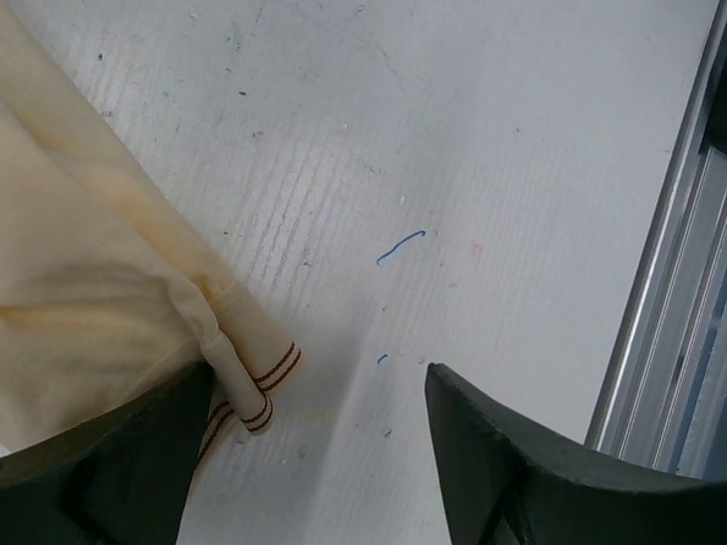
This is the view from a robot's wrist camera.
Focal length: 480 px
If someone said the metal rail at (666, 303) is to the right of the underwear at (56, 267) in this photo, would they be right?
Answer:
yes
Sliding the metal rail at (666, 303) straight sideways out of the frame, which way is the longer trip, left or right?
Answer:
left
If I tell someone to run a cable straight from the camera to one object, which needs less cable, the underwear at (56, 267) or the metal rail at (666, 303)?
Answer:
the underwear
